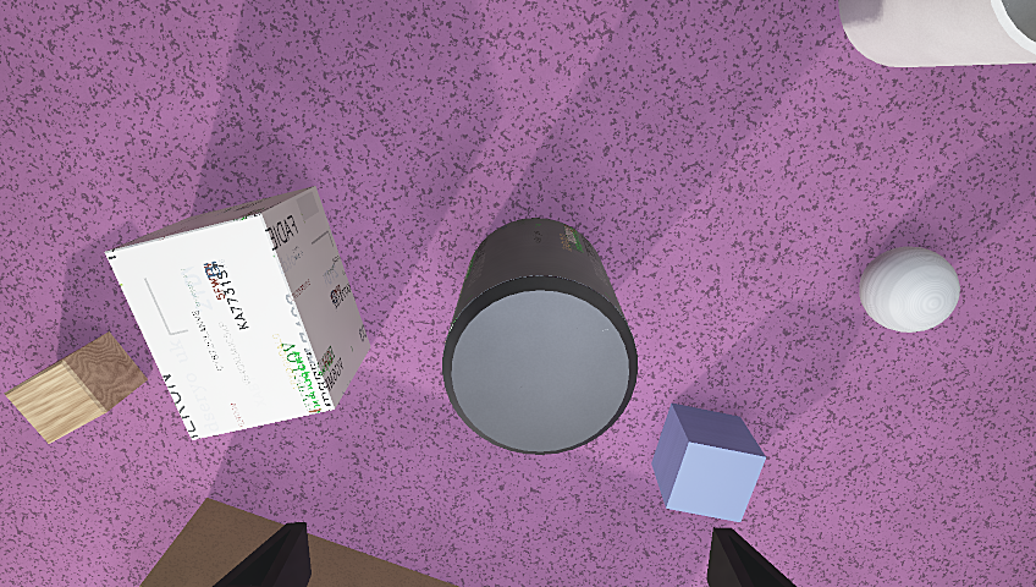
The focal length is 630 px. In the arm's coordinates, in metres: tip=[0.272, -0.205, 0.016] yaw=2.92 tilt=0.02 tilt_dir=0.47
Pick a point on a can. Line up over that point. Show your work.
Can: at (539, 341)
Spot straight below the gripper: (515, 357)
Offset right in the image ≈ 0.009 m
Offset up in the image ≈ 0.007 m
Image right, in the arm's axes = (cos(yaw), sin(yaw)) = (cos(2.92), sin(2.92)) = (-0.976, 0.220)
Image up, in the arm's axes = (-sin(yaw), cos(yaw)) = (-0.220, -0.976)
Move = offset right × image right + offset up × image up = 0.009 × (-0.976, 0.220) + 0.007 × (-0.220, -0.976) = (-0.010, -0.005) m
Goal = tip + move = (0.272, -0.205) + (-0.010, -0.005) = (0.262, -0.210) m
Distance to move = √((-0.010)² + (-0.005)²) = 0.011 m
Lined up before moving (within 0.02 m)? 0.011 < 0.02, so yes
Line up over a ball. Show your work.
Ball: at (909, 289)
Spot straight below the gripper: (515, 357)
Offset right in the image ≈ 0.184 m
Offset up in the image ≈ 0.007 m
Image right, in the arm's axes = (cos(yaw), sin(yaw)) = (cos(2.92), sin(2.92)) = (-0.976, 0.220)
Image up, in the arm's axes = (-sin(yaw), cos(yaw)) = (-0.220, -0.976)
Move = offset right × image right + offset up × image up = 0.184 × (-0.976, 0.220) + 0.007 × (-0.220, -0.976) = (-0.181, 0.034) m
Goal = tip + move = (0.272, -0.205) + (-0.181, 0.034) = (0.091, -0.171) m
Distance to move = √((-0.181)² + 0.034²) = 0.184 m
Lined up before moving (within 0.02 m)? 0.184 ≥ 0.02, so no
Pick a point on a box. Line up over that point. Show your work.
Box: at (246, 312)
Spot straight below the gripper: (515, 357)
Offset right in the image ≈ -0.115 m
Offset up in the image ≈ 0.002 m
Image right, in the arm's axes = (cos(yaw), sin(yaw)) = (cos(2.92), sin(2.92)) = (-0.976, 0.220)
Image up, in the arm's axes = (-sin(yaw), cos(yaw)) = (-0.220, -0.976)
Move = offset right × image right + offset up × image up = -0.115 × (-0.976, 0.220) + 0.002 × (-0.220, -0.976) = (0.112, -0.027) m
Goal = tip + move = (0.272, -0.205) + (0.112, -0.027) = (0.384, -0.232) m
Distance to move = √(0.112² + (-0.027)²) = 0.115 m
Lined up before moving (within 0.02 m)? 0.115 ≥ 0.02, so no
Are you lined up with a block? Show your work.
Block: at (706, 462)
Spot straight below the gripper: (515, 357)
Offset right in the image ≈ 0.099 m
Offset up in the image ≈ -0.088 m
Image right, in the arm's axes = (cos(yaw), sin(yaw)) = (cos(2.92), sin(2.92)) = (-0.976, 0.220)
Image up, in the arm's axes = (-sin(yaw), cos(yaw)) = (-0.220, -0.976)
Move = offset right × image right + offset up × image up = 0.099 × (-0.976, 0.220) + (-0.088) × (-0.220, -0.976) = (-0.077, 0.108) m
Goal = tip + move = (0.272, -0.205) + (-0.077, 0.108) = (0.195, -0.097) m
Distance to move = √((-0.077)² + 0.108²) = 0.133 m
Lined up (within 0.02 m)? 0.133 ≥ 0.02, so no
